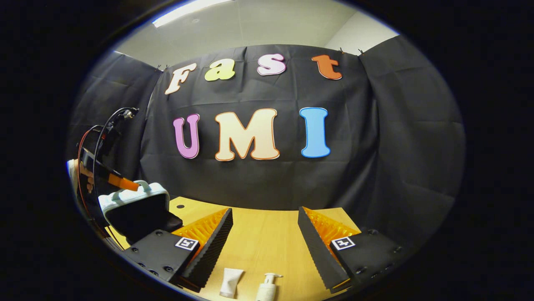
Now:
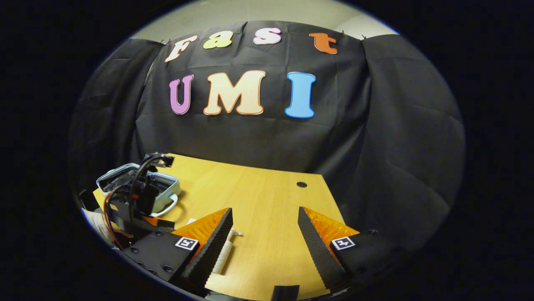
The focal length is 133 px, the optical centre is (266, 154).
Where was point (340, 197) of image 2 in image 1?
[360, 224]
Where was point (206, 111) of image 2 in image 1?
[218, 157]
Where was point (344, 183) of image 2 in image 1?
[363, 210]
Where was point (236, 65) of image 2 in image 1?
[244, 102]
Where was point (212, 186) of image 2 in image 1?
[239, 238]
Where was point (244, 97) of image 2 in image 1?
[257, 140]
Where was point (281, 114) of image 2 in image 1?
[298, 156]
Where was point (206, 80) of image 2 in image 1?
[214, 120]
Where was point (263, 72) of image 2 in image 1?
[274, 111]
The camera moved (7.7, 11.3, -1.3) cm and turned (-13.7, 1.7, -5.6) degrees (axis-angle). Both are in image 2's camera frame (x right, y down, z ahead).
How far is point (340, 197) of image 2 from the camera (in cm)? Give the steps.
Same point in image 1: (360, 224)
Lens distortion: too large to triangulate
Depth by eye: about 88.7 cm
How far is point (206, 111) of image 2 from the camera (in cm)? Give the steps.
Same point in image 1: (218, 157)
Lens distortion: too large to triangulate
Depth by eye: about 75.7 cm
